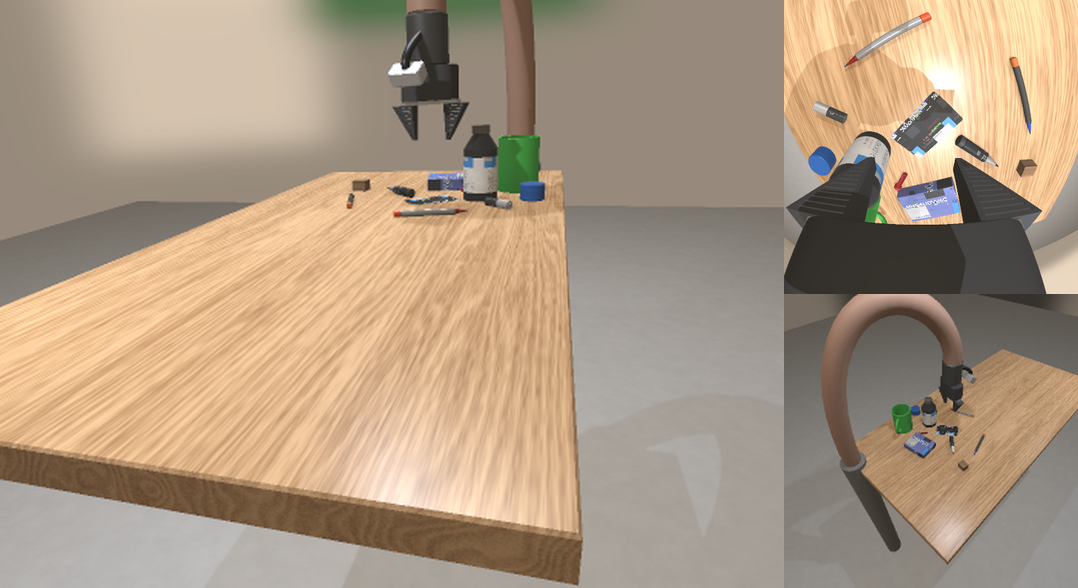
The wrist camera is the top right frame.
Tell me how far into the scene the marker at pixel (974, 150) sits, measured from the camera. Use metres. approximately 0.215 metres
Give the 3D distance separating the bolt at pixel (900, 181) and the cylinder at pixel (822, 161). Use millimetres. approximately 127 millimetres
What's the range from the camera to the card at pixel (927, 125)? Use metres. approximately 0.209 metres
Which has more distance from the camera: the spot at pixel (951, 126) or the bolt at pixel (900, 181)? the bolt at pixel (900, 181)
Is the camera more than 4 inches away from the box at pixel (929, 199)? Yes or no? yes
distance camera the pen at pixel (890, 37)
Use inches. approximately 5.5 inches
